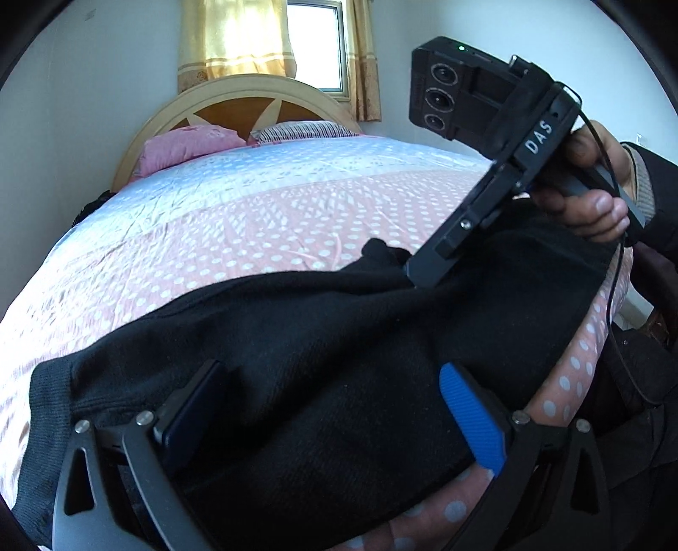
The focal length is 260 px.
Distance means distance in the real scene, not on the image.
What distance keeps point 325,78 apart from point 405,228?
2.096 meters

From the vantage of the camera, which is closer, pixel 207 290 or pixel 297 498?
pixel 297 498

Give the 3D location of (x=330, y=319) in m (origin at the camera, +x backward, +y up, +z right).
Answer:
(-0.119, -0.014, 0.000)

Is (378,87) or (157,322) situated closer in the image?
(157,322)

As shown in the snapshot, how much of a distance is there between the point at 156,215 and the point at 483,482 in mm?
510

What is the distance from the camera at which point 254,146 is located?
3.725 feet

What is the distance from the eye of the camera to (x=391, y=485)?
0.246ft

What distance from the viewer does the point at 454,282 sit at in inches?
5.74

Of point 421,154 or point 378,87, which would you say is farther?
point 378,87

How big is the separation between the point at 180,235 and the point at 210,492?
0.291 metres

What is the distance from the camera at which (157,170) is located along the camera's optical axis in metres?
1.000

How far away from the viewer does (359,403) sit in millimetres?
97

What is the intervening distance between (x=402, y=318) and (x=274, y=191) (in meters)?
0.329

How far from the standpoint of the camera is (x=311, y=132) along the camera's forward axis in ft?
4.484

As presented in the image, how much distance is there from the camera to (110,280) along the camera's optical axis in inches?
7.91

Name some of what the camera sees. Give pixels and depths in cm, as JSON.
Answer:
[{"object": "bed", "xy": [254, 221], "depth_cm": 28.8}, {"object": "wooden headboard", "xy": [237, 102], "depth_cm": 131.6}]

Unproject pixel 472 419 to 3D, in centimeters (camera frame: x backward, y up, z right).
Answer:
(-7.2, -4.5, 4.9)

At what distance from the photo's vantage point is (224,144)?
3.715ft
